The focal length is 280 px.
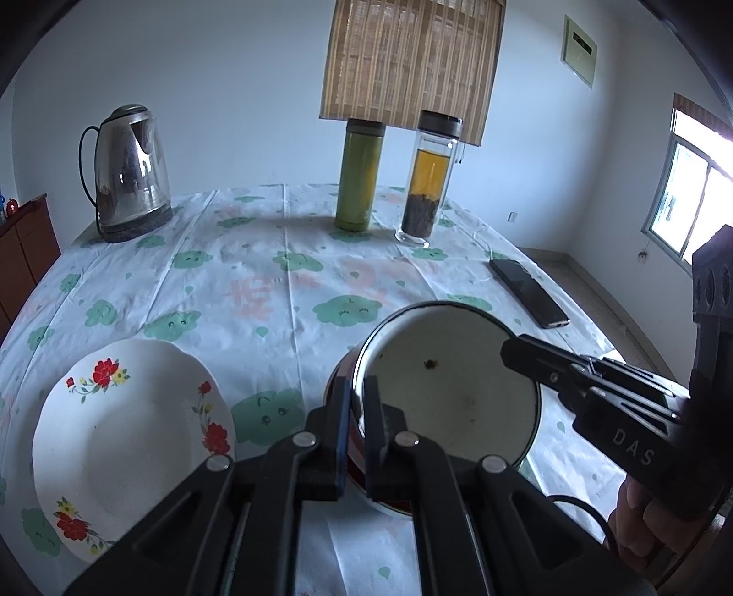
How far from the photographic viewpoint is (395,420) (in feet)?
0.306

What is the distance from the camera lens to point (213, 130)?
3.968 ft

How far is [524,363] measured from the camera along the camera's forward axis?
0.432 ft

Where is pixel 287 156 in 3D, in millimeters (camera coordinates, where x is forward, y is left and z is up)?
(1463, 424, 946)

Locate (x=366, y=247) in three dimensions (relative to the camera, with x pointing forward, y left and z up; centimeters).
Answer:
(41.1, -1.2, 9.8)

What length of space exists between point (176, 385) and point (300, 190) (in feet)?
1.751

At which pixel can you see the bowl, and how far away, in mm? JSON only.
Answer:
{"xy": [451, 385], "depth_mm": 168}

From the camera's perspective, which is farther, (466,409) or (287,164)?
(287,164)

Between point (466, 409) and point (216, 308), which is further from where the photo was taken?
point (216, 308)

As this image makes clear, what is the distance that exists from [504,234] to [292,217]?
235.2 centimetres

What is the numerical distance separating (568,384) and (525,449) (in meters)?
0.048

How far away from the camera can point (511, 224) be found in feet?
7.166

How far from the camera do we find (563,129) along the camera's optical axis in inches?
62.01

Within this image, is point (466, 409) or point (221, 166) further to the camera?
point (221, 166)

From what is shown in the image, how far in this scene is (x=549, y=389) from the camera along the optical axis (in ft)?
0.804

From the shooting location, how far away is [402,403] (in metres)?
0.161

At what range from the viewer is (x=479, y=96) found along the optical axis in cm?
139.7

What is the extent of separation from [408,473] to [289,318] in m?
0.227
